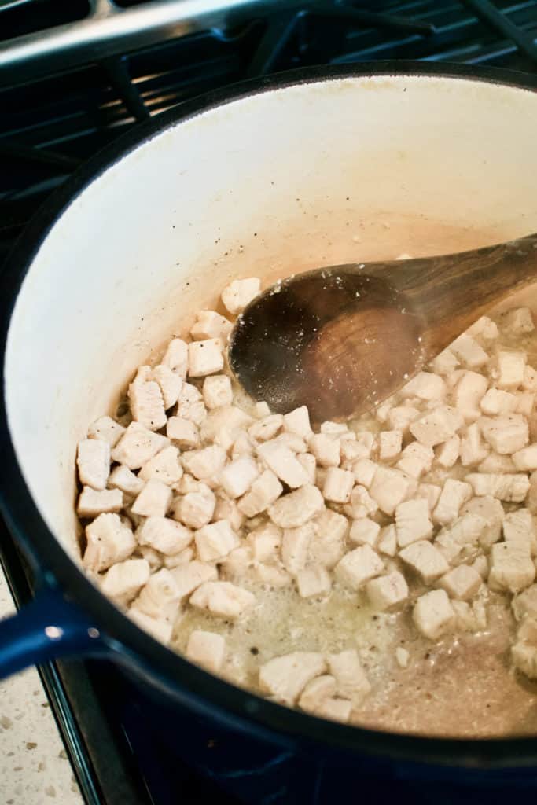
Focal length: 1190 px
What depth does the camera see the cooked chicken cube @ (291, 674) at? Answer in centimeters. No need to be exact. 38
